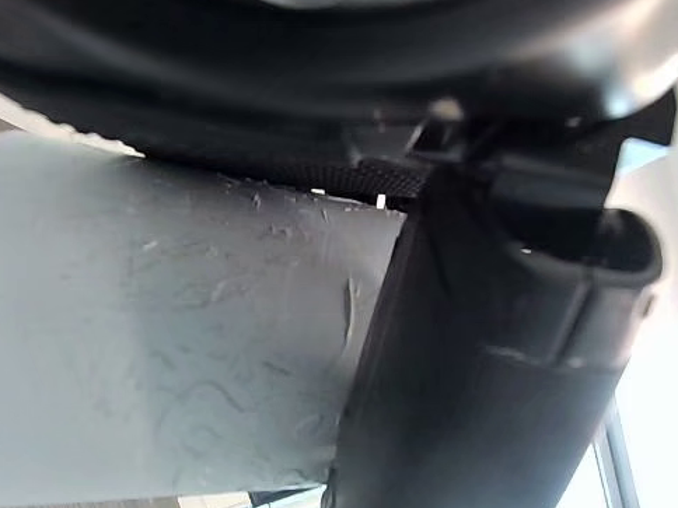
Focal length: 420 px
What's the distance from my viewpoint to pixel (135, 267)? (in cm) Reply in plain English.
From the lens, pixel (135, 267) is about 8.1 cm away.

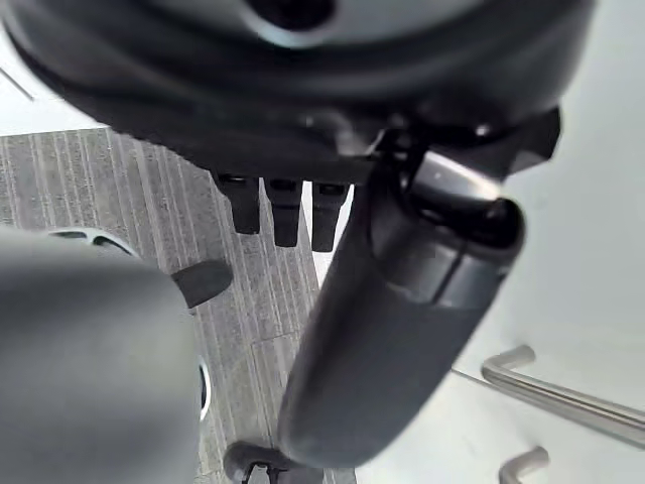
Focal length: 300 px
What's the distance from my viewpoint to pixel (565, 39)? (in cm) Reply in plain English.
From the lens, pixel (565, 39) is about 5.0 cm away.

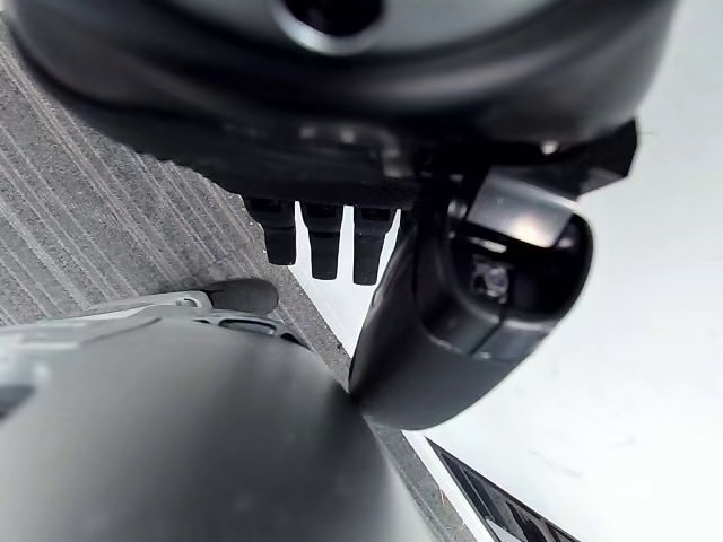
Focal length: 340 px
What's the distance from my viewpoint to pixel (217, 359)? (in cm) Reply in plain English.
From the lens, pixel (217, 359) is about 9.3 cm away.

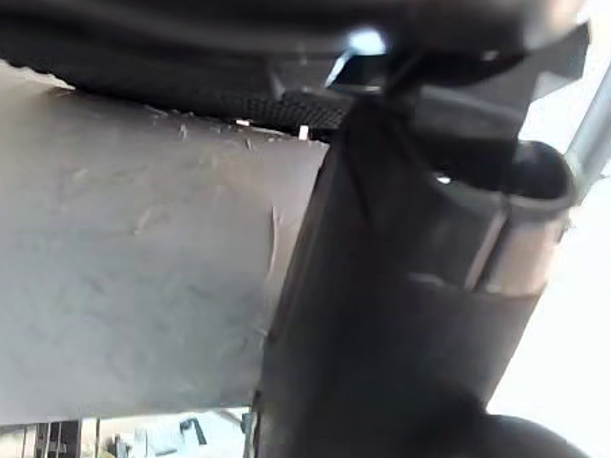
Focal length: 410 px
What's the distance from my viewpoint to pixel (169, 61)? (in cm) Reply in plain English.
From the lens, pixel (169, 61) is about 5.9 cm away.

